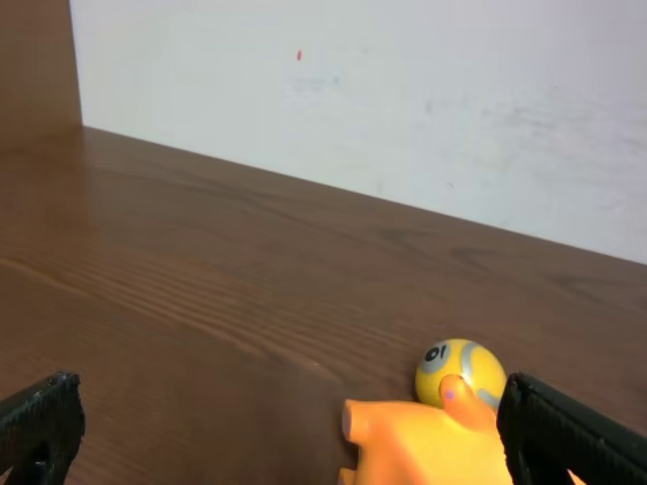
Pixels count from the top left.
In this image, the depth of the point at 90,104 is roughly 67 cm.
Comparing how far the point at 519,319 and the point at 506,39 are from the camera, the farther is the point at 506,39.
The distance from the camera to the point at 130,103 exceeds that to the point at 432,465 by 44 cm.
The point at 624,280 sits 54 cm from the camera.
The point at 464,159 is at a depth of 57 cm.
